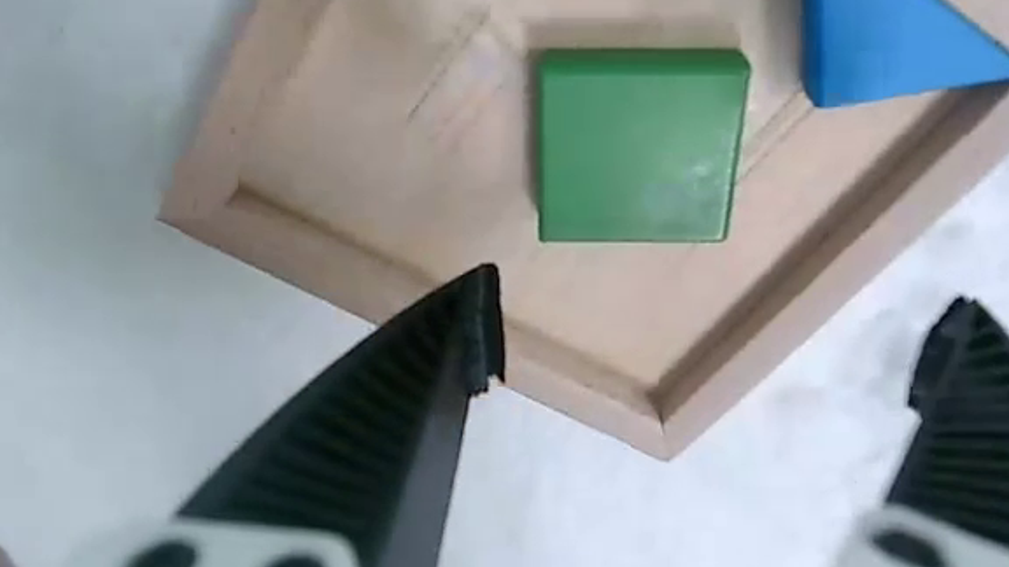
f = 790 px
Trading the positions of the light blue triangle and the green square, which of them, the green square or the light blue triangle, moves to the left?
the light blue triangle
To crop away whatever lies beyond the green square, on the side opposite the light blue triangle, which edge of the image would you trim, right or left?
left
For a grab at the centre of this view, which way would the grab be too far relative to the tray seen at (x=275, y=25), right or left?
right
